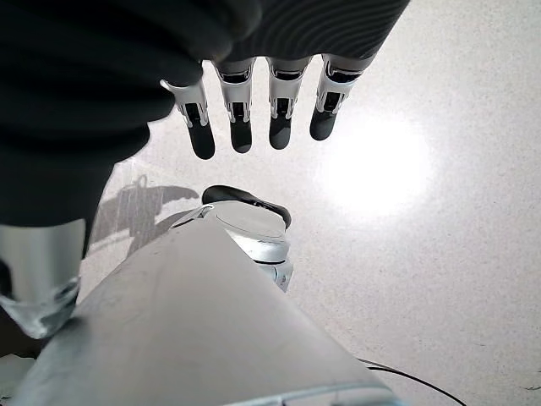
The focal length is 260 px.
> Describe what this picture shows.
A robotic hand with four silver and black fingers reaches in from the top, above a pale speckled surface. A large smooth grey-white robot part fills the lower left, with a rounded dark and silver piece at its far end. A bright glare shines on the surface, and a shadow falls to the left.
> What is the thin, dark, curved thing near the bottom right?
A black cable
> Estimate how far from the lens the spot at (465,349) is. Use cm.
63.6
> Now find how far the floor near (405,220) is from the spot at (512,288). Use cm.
31.4
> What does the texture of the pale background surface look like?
Finely speckled
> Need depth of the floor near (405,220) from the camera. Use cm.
61.5
